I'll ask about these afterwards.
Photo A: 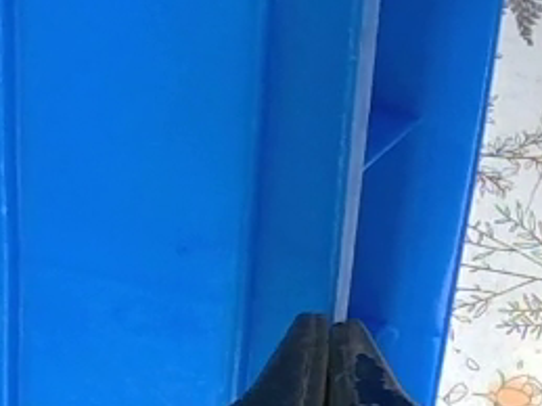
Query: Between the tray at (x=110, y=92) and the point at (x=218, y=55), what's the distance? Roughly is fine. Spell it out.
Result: two centimetres
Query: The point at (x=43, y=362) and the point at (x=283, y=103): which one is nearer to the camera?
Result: the point at (x=283, y=103)
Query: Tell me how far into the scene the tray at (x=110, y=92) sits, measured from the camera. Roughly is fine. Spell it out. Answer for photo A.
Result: sixteen centimetres
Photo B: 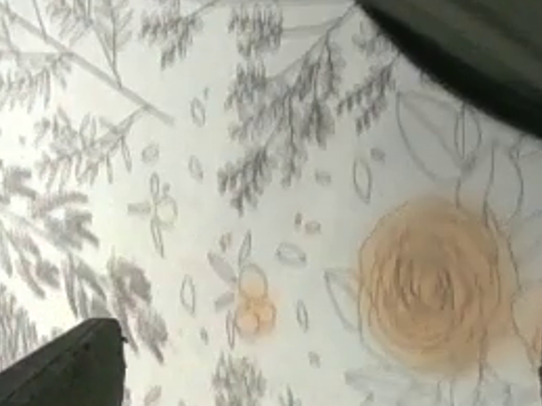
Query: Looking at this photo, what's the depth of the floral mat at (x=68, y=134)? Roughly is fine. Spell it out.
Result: twenty-eight centimetres
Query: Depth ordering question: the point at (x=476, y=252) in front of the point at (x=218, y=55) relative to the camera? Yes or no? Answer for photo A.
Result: no
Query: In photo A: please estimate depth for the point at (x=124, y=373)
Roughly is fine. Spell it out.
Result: seventeen centimetres
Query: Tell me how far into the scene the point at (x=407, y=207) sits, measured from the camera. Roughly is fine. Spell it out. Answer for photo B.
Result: twenty-one centimetres
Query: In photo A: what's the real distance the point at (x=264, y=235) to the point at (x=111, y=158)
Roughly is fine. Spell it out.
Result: three centimetres
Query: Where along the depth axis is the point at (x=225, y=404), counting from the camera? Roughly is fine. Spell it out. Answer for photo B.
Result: twenty-four centimetres
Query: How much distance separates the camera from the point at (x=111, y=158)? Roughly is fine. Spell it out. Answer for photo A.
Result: sixteen centimetres
